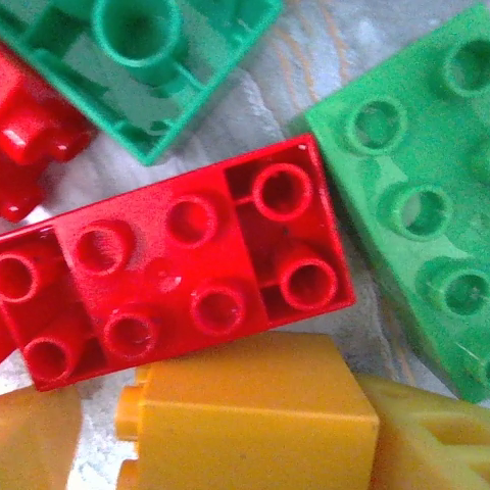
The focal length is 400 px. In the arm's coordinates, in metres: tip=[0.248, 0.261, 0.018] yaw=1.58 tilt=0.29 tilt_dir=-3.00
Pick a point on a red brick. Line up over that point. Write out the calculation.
Red brick: at (167, 270)
Going straight down, the gripper lands at: (209, 396)
Error right in the image: about -0.007 m
Error up in the image: about 0.034 m
Image right, in the arm's axes = (cos(yaw), sin(yaw)) = (cos(1.58), sin(1.58)) = (-0.009, 1.000)
Image up, in the arm's axes = (-sin(yaw), cos(yaw)) = (-1.000, -0.009)
Move = error right * image right + error up * image up = -0.007 * (-0.009, 1.000) + 0.034 * (-1.000, -0.009) = (-0.034, -0.007) m
Goal = tip + move = (0.248, 0.261) + (-0.034, -0.007) = (0.214, 0.254) m
Length of the move = sqrt((-0.034)^2 + (-0.007)^2) = 0.035 m
Lined up to begin with (within 0.02 m)? 0.035 >= 0.02, so no
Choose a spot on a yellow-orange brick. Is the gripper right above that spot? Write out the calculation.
Yellow-orange brick: at (254, 409)
Going straight down, the gripper lands at: (209, 396)
Error right in the image: about 0.008 m
Error up in the image: about 0.014 m (as if seen from straight overhead; perspective puts the point's pixel below the landing spot)
Image right, in the arm's axes = (cos(yaw), sin(yaw)) = (cos(1.58), sin(1.58)) = (-0.009, 1.000)
Image up, in the arm's axes = (-sin(yaw), cos(yaw)) = (-1.000, -0.009)
Move = error right * image right + error up * image up = 0.008 * (-0.009, 1.000) + 0.014 * (-1.000, -0.009) = (-0.014, 0.008) m
Goal = tip + move = (0.248, 0.261) + (-0.014, 0.008) = (0.234, 0.269) m
Length of the move = sqrt((-0.014)^2 + 0.008^2) = 0.016 m
Lined up (within 0.02 m)? 0.016 < 0.02, so yes
